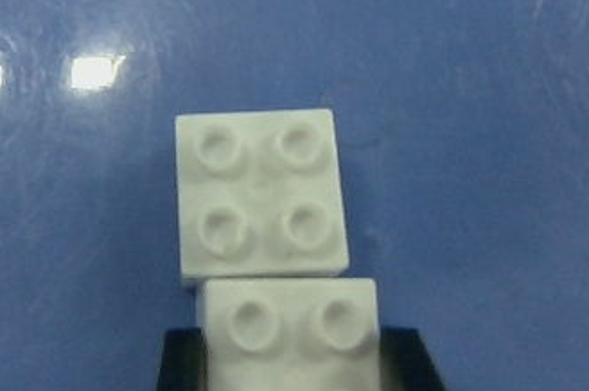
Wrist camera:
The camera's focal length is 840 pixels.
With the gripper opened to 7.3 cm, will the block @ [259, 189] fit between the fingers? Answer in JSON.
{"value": true}
